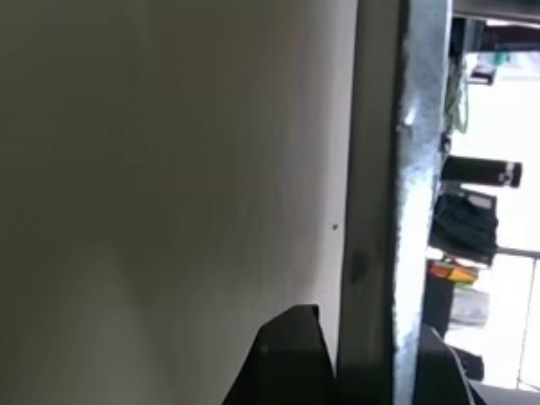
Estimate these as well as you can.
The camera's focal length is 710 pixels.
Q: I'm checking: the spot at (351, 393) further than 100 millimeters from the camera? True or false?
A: False
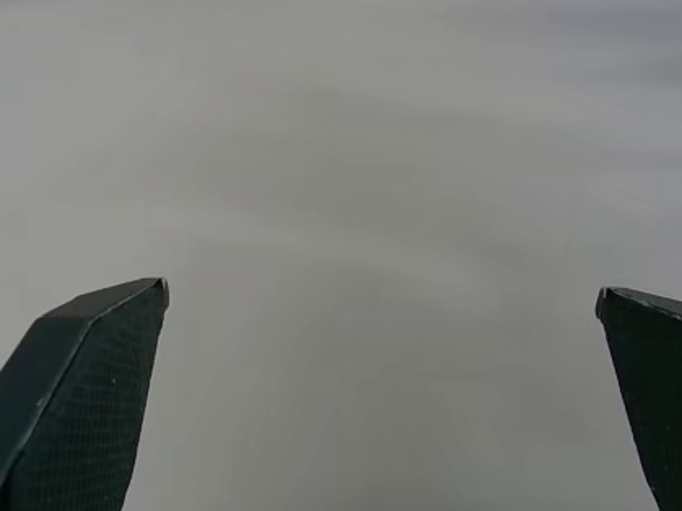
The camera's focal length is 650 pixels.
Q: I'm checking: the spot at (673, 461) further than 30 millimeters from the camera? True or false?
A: True
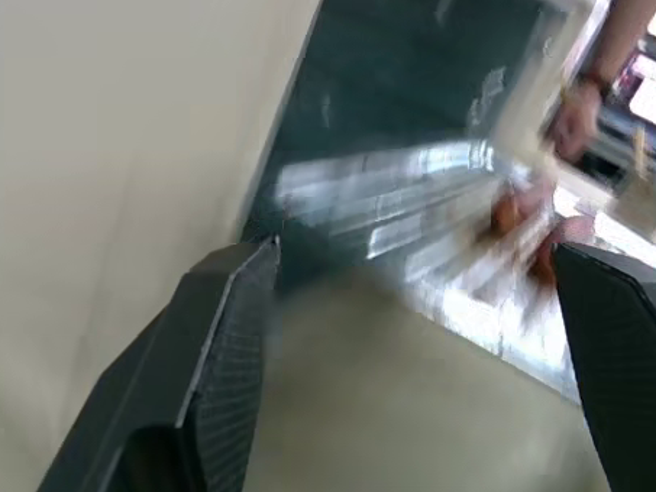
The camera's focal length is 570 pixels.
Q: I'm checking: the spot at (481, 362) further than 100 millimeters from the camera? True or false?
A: True
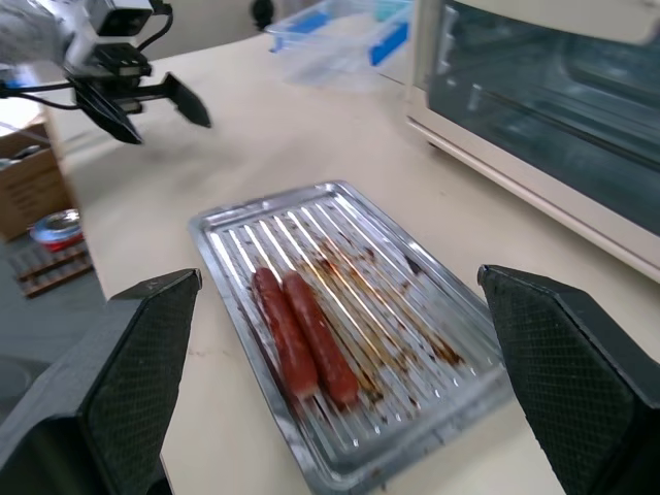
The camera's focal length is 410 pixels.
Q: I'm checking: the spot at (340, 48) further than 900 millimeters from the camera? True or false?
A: False
